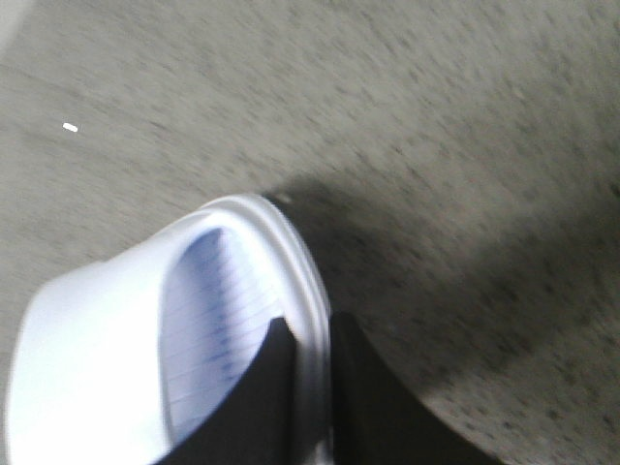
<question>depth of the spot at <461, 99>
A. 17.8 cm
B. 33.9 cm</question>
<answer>A</answer>
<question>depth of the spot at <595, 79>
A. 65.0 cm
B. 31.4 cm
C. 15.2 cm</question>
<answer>C</answer>
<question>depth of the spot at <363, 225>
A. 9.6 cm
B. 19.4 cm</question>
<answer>B</answer>
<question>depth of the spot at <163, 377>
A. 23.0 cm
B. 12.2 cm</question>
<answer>B</answer>
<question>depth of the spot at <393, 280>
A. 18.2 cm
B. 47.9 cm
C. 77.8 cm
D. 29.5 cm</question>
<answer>A</answer>
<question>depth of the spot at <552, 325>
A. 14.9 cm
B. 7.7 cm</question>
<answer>A</answer>
